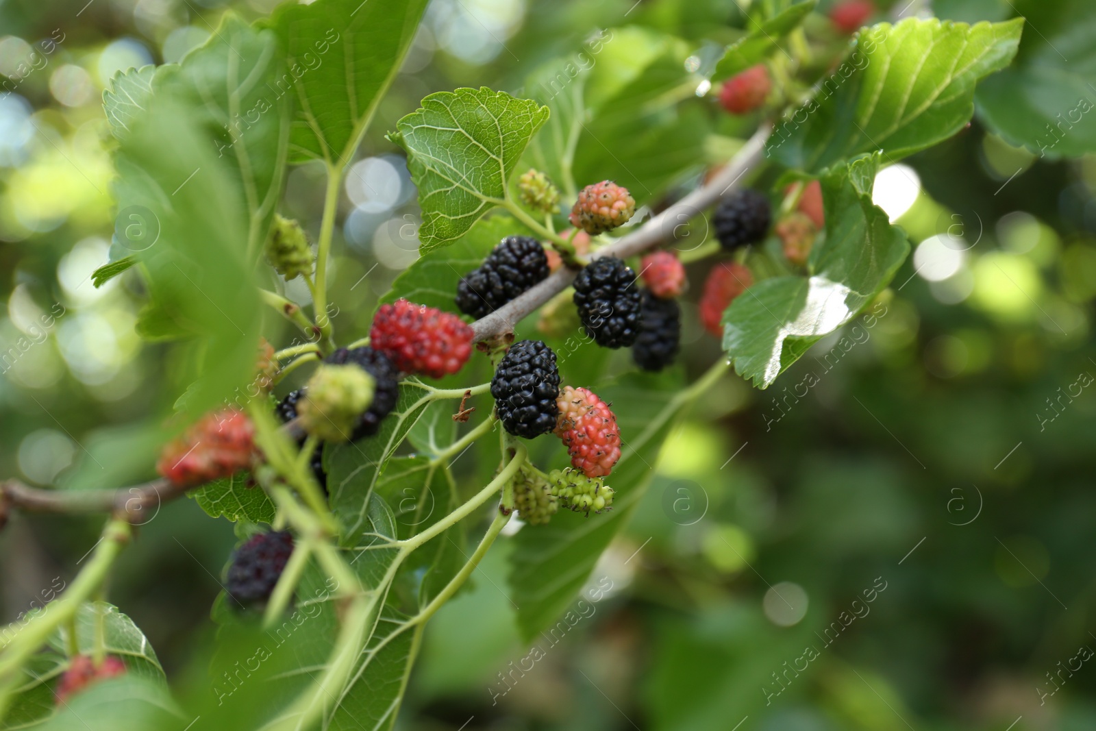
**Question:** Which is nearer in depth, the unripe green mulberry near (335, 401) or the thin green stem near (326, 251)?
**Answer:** The unripe green mulberry is nearer the lens.

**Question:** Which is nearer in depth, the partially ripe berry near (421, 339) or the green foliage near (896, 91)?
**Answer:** The partially ripe berry is nearer the lens.

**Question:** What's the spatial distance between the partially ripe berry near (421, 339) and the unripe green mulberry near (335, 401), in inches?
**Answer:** Somewhere around 1.0 in.

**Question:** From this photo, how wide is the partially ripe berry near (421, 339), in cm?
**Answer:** About 1.3 cm.

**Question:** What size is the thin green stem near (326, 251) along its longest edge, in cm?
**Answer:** It's about 3.5 cm long.

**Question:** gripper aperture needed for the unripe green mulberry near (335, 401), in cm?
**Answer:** 1.0 cm, roughly.

